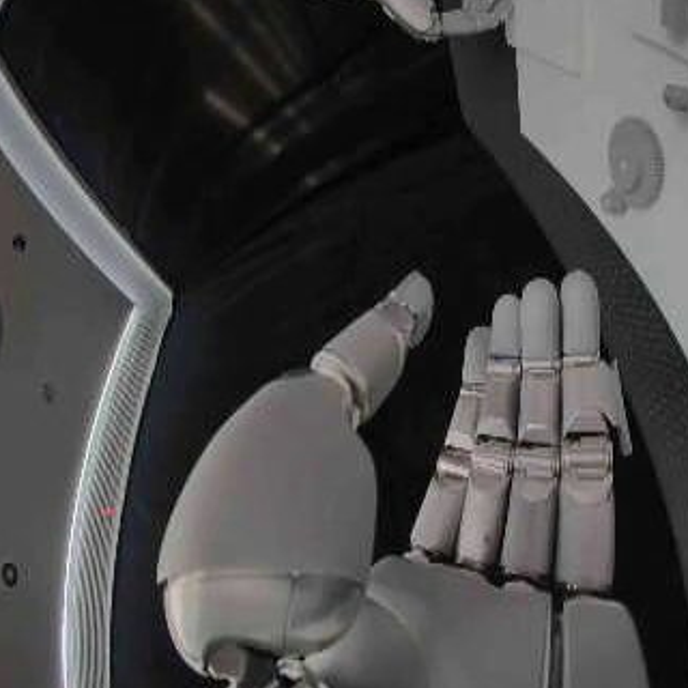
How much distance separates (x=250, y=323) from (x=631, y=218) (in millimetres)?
1316

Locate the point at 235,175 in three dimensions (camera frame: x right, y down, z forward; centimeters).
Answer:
(-56.1, -68.4, 137.2)

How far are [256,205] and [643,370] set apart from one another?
165.8 centimetres

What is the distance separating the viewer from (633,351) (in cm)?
21.6

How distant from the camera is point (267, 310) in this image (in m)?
1.280

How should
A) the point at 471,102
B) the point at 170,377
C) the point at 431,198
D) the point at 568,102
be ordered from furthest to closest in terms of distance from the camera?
the point at 170,377, the point at 431,198, the point at 471,102, the point at 568,102

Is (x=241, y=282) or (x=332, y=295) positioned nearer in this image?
(x=332, y=295)

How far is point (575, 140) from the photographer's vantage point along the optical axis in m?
0.235

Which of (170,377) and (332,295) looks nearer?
(332,295)

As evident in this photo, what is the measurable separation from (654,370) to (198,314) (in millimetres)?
1824

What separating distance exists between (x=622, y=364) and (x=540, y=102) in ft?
0.956

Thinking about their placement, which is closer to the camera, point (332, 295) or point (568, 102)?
point (568, 102)

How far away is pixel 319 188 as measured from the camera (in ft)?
4.924

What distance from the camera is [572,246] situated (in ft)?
1.044

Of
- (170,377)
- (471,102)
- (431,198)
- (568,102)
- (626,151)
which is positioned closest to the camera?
(626,151)

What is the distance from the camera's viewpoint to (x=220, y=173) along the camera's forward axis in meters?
1.348

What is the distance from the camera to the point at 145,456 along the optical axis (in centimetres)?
132.5

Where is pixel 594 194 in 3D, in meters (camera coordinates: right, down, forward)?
(0.264, -0.145, 0.231)

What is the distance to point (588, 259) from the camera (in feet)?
0.929

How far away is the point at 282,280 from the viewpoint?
132.9cm

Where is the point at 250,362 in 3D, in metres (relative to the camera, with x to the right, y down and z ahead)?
(-0.387, 0.053, 1.189)

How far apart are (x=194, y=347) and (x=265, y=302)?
0.490m

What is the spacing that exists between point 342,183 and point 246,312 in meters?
0.717
